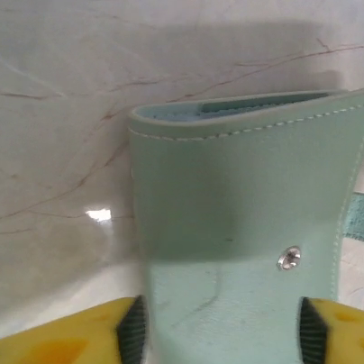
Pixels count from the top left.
lateral move to align with the sage-green card holder at (244, 209) - right by 0.2 in
remaining stroke from the jaw tips to the sage-green card holder at (244, 209) - 0.5 in
required vertical gripper shift to the sage-green card holder at (244, 209), wrist frame - up by 1.0 in
